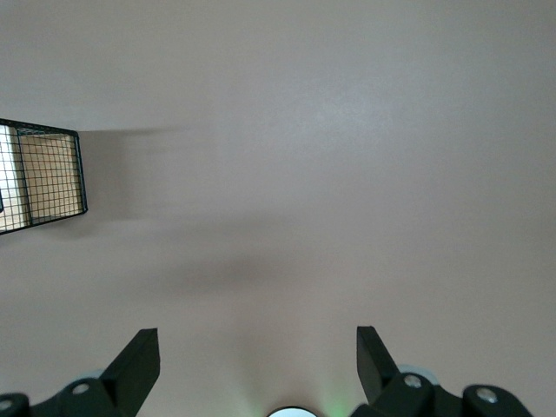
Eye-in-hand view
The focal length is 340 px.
From the viewpoint of this shot, is the spot at pixel column 366, row 21 under 0.9 metres away?
Yes.

Checking: how far is the spot at pixel column 29, row 327 from my camera right now?
About 0.702 metres.

I want to know how far the spot at pixel column 213, row 301 is from the camera.
About 0.681 metres.

depth of the spot at pixel column 426, row 268
About 0.658 metres.

